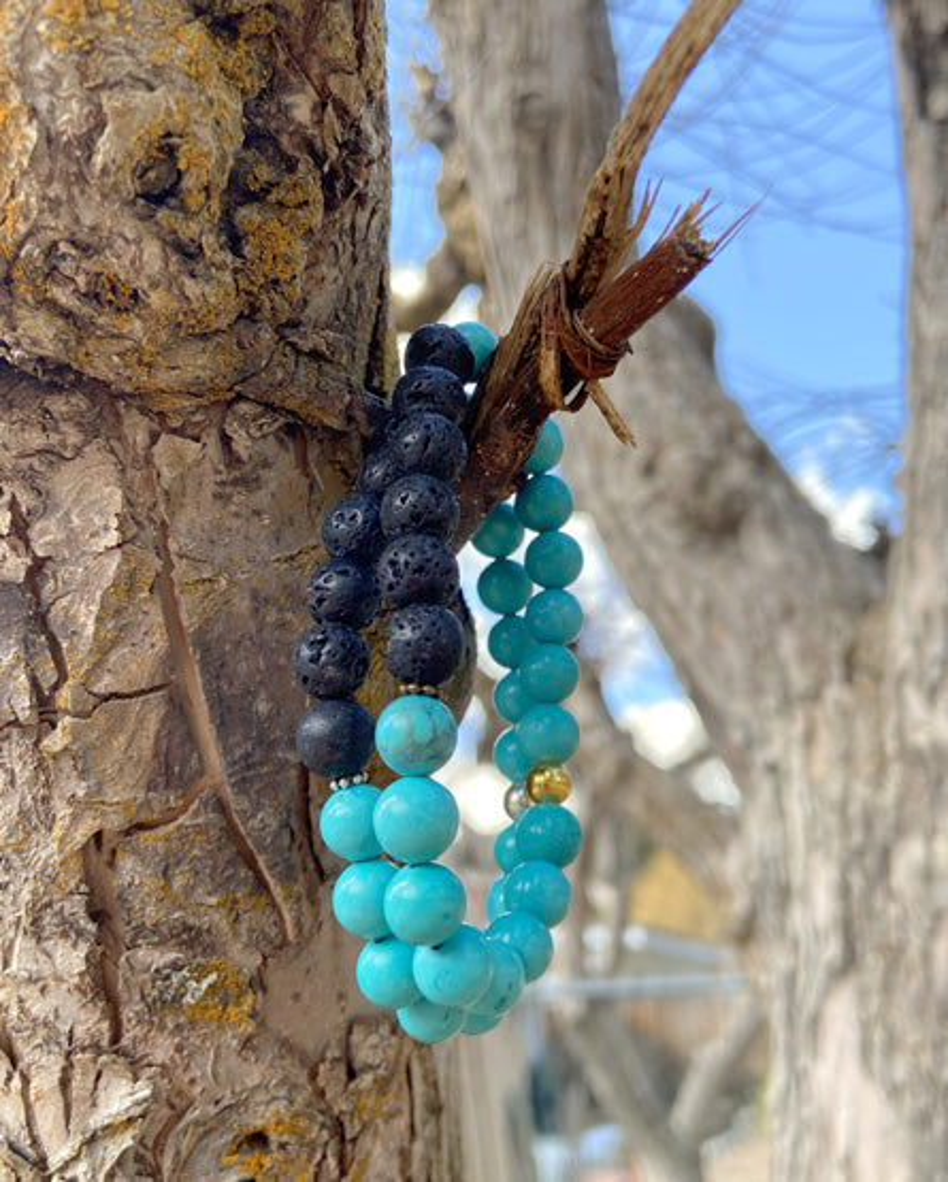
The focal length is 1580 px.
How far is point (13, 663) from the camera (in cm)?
15.6
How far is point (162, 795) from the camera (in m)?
0.16
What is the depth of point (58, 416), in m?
0.16
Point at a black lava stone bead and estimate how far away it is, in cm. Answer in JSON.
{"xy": [425, 644], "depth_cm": 15.9}
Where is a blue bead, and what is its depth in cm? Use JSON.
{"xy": [416, 818], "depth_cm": 15.7}
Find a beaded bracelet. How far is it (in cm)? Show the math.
Pixel: (422, 727)
Edges: (435, 331), (442, 1040)
Size in the image = √((442 − 435)² + (1040 − 331)²) = 709 px
Actual size ≈ 7.2 cm
Distance = focal length × actual size ÷ size in the image = 1580 × 7.2 ÷ 709 = 16.0 cm
